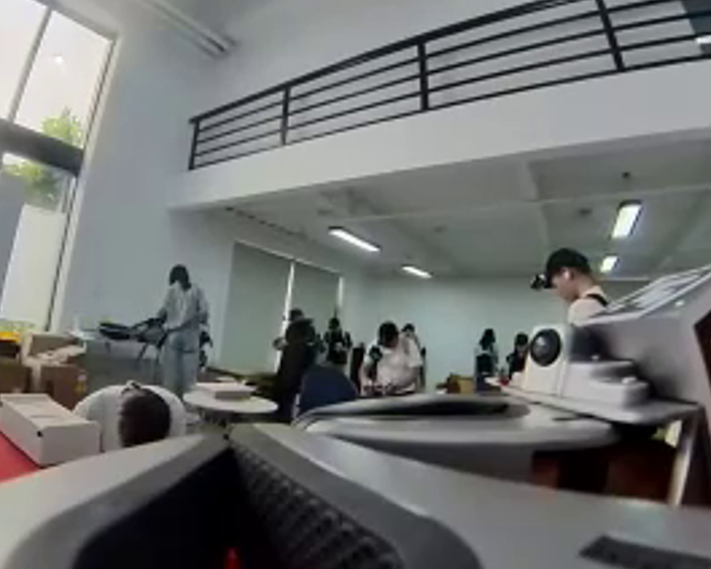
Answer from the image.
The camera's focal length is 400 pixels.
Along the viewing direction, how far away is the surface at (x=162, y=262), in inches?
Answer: Somewhere near 171.5 in.
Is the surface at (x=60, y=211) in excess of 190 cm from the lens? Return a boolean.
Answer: true
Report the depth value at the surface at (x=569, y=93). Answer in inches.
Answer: Maybe 106.5 in.
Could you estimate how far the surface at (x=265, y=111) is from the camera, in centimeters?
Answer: Depth: 416.9 cm.
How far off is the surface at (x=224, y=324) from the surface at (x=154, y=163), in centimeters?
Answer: About 240.2 cm apart.
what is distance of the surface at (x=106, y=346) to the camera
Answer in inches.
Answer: I'd say 135.1 in.
